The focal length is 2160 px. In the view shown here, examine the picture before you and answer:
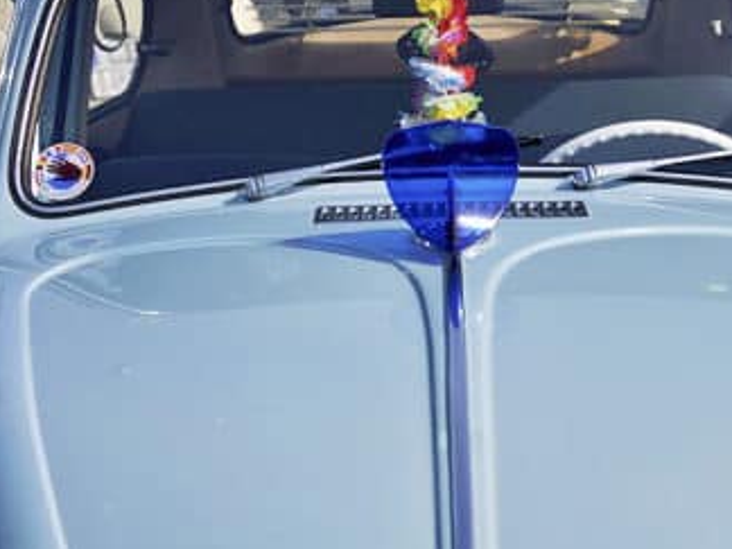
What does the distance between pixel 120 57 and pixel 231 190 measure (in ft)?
1.88

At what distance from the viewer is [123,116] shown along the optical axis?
161 inches

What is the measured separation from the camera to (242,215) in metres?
3.69

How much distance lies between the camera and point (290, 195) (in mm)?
3742

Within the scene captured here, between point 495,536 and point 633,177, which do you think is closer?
point 495,536

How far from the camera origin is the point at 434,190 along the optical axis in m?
3.43

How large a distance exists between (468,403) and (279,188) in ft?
2.67

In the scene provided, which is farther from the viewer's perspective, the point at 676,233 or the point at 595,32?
the point at 595,32

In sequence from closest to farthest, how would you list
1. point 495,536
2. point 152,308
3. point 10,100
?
point 495,536, point 152,308, point 10,100

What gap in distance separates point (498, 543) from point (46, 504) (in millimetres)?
649

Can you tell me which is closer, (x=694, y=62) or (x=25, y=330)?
(x=25, y=330)

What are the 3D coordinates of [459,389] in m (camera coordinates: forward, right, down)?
(3.08, 0.13, 0.16)

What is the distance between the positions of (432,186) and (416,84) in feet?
1.79

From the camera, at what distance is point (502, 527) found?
2874mm

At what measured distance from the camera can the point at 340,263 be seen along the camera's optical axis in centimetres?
344

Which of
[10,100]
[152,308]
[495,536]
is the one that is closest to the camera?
[495,536]

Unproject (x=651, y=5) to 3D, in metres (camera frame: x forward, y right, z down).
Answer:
(4.12, 0.55, -0.52)

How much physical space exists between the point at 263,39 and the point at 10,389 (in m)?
1.22

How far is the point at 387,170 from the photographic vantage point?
3480 millimetres

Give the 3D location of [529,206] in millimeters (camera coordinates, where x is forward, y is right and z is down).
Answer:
(3586, 273, -113)

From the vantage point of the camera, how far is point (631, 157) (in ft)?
12.6

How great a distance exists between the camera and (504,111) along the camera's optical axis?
155 inches

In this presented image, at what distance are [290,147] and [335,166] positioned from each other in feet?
0.73
